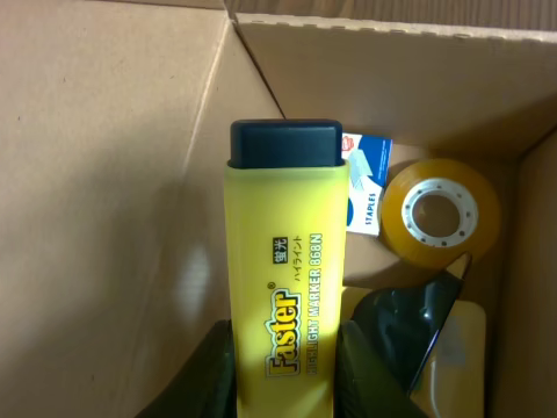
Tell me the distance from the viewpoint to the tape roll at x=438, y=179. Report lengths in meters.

Depth: 0.192 meters.

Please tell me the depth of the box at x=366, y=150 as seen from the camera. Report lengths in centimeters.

I'd say 20.3 centimeters.

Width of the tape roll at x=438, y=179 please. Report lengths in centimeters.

Just about 5.7 centimeters.

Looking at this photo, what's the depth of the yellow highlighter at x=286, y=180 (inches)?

The yellow highlighter at x=286, y=180 sits about 2.8 inches away.

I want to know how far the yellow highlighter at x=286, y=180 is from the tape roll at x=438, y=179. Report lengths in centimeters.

Roughly 14.5 centimeters in a straight line.

